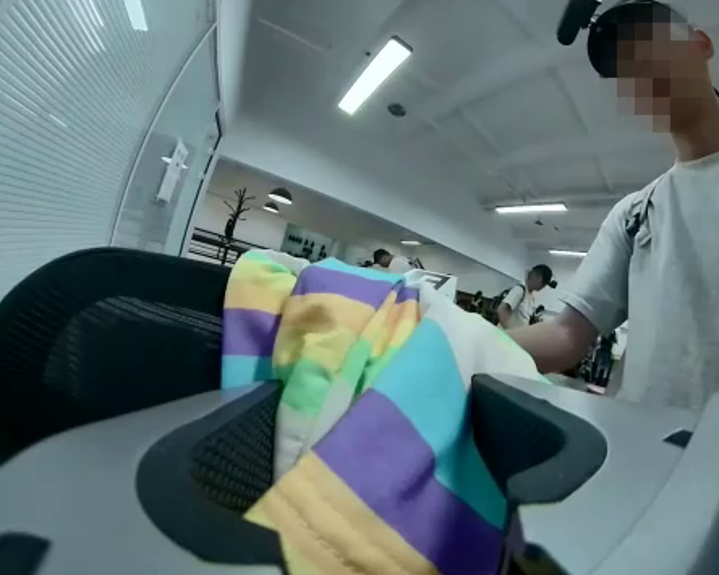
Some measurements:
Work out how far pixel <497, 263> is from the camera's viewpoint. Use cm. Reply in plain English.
Looking through the camera, pixel <497, 263> is about 577.7cm away.
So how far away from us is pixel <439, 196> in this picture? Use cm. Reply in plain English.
Along the camera's viewing axis, pixel <439, 196> is 448.0cm out.
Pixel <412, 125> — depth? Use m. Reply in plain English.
The range from the camera to pixel <412, 125> is 3.374m.
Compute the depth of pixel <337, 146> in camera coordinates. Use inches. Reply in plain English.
The camera sees pixel <337, 146> at a depth of 135.3in.
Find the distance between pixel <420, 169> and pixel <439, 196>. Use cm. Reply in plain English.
Between pixel <420, 169> and pixel <439, 196>, the distance is 70.5cm.
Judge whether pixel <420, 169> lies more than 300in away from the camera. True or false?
False
